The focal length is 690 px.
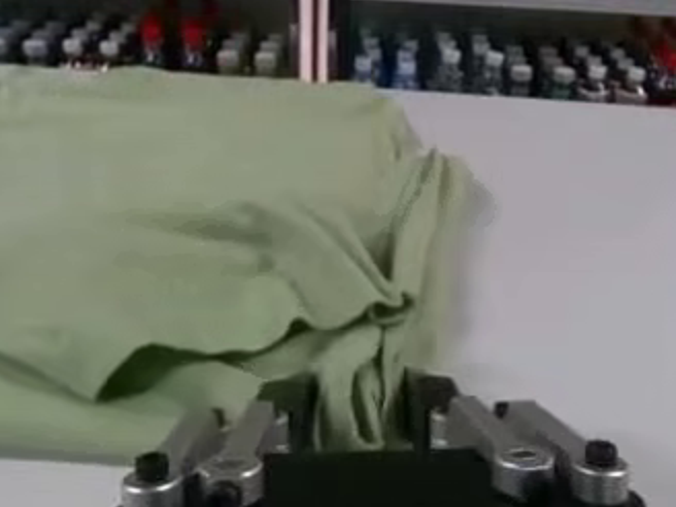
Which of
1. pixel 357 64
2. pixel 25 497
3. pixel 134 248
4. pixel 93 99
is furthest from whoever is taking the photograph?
pixel 357 64

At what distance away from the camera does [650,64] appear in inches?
51.86

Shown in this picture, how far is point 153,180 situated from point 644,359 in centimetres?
24.7

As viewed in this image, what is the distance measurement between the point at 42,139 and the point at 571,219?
29.4 cm

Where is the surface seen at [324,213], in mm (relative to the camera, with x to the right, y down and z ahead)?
(-6, -17, 306)

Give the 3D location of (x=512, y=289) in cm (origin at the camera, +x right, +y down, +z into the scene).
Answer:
(7.4, 1.5, 28.7)

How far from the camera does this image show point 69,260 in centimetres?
28.8

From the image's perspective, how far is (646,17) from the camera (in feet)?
4.726

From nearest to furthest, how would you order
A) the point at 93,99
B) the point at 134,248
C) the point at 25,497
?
the point at 25,497
the point at 134,248
the point at 93,99

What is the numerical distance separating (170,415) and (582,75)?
1.272m

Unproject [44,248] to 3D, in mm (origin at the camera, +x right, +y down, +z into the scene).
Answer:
(-123, -2, 295)

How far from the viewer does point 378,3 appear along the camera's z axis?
144.7 cm

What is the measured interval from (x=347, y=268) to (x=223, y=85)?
246 millimetres

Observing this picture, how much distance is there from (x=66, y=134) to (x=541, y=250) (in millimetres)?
273

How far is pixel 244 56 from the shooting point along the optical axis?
4.427ft

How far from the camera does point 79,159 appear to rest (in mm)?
374

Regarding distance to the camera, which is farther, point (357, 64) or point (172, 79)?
point (357, 64)

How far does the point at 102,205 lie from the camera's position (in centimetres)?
33.0

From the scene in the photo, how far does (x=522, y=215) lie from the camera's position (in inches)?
13.49

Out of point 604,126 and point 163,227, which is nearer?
point 163,227

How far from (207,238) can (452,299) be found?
0.112 m

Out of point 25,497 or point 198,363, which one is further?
point 198,363

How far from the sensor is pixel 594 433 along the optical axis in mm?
218
